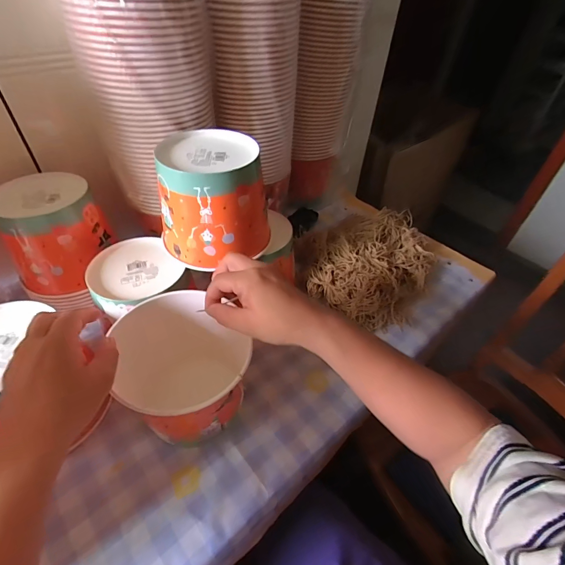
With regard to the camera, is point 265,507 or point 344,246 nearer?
point 265,507

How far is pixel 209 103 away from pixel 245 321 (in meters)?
0.366

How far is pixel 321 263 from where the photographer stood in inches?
23.71

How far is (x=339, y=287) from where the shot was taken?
0.588 metres

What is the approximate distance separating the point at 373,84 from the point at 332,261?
2.340ft

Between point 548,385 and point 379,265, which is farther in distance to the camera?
point 548,385

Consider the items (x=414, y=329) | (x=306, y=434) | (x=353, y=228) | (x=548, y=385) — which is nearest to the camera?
(x=306, y=434)

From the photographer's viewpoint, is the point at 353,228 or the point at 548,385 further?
the point at 548,385

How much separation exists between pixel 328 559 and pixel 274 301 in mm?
404

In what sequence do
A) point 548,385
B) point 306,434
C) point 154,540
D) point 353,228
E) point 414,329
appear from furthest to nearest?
point 548,385 > point 353,228 > point 414,329 > point 306,434 > point 154,540

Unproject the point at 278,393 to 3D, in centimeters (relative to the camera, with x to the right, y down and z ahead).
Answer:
(-0.5, 16.3, 48.7)

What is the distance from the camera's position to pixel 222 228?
423mm

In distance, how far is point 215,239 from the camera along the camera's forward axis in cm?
43.1

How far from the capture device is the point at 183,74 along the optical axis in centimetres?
43.7

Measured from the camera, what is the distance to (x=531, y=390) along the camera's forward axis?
0.811 metres

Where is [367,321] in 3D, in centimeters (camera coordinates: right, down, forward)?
(14.5, 6.6, 56.4)

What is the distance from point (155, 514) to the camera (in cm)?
37.2

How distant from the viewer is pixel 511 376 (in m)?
0.846

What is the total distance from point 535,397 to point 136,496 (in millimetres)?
893

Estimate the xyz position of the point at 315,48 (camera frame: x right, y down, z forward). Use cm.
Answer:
(6.1, -43.5, 61.6)

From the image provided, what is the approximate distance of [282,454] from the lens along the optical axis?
0.421 meters

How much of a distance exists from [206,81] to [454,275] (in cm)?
58.4

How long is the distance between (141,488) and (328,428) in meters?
0.239
